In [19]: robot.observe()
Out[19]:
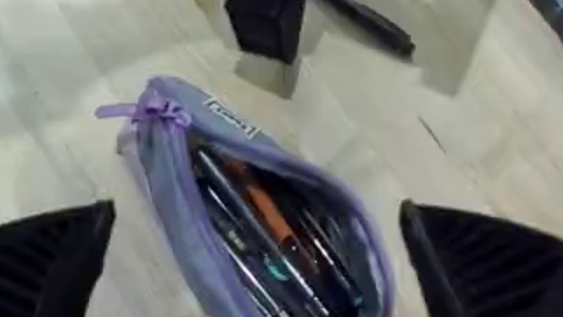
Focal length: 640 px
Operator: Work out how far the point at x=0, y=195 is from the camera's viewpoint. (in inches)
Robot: 17.2 inches
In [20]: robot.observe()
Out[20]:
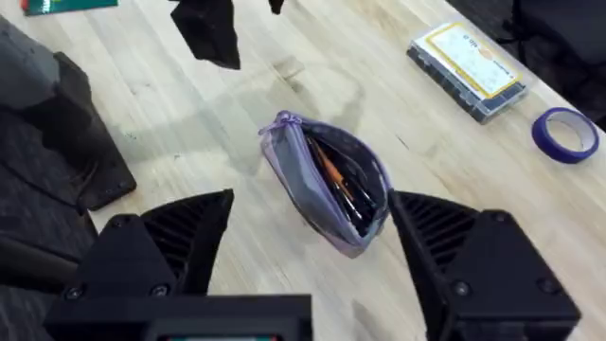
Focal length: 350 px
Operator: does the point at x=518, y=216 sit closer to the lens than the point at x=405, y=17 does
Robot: Yes
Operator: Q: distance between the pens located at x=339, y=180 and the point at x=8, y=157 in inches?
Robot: 65.8 inches
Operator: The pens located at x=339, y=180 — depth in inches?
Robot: 19.3 inches
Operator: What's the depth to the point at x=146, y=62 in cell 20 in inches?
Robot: 23.8 inches
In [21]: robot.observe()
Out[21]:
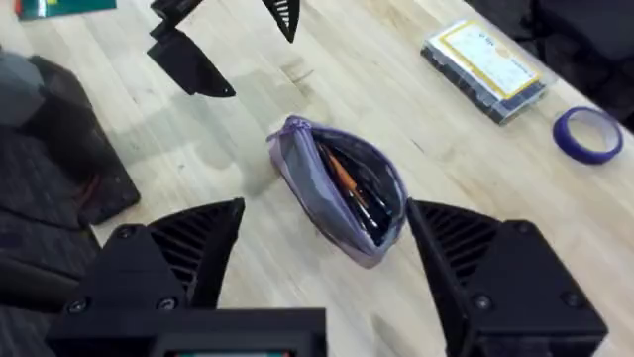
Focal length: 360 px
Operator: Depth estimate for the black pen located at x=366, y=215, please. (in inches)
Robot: 19.0 inches
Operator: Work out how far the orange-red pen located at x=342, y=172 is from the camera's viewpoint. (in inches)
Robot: 19.4 inches
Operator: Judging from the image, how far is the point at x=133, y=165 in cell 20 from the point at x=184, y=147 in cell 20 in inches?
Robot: 3.0 inches
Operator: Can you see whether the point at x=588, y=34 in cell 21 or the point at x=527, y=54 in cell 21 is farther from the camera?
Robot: The point at x=588, y=34 in cell 21
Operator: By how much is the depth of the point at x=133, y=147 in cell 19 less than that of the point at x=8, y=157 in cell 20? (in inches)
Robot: 41.0 inches
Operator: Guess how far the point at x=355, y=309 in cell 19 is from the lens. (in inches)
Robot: 15.8 inches
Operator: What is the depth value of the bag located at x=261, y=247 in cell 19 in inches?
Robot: 16.4 inches
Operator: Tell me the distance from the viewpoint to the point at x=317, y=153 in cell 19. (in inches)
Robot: 18.4 inches
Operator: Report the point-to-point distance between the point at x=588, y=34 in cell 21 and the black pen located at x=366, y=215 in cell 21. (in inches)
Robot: 53.9 inches
